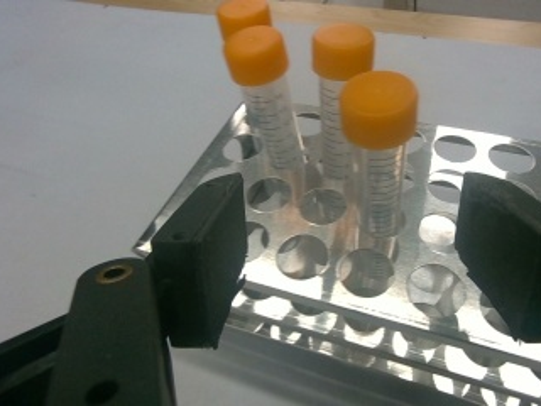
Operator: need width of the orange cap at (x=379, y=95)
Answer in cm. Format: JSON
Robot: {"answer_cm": 1.9}
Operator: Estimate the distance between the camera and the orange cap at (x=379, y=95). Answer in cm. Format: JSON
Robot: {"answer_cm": 9.3}
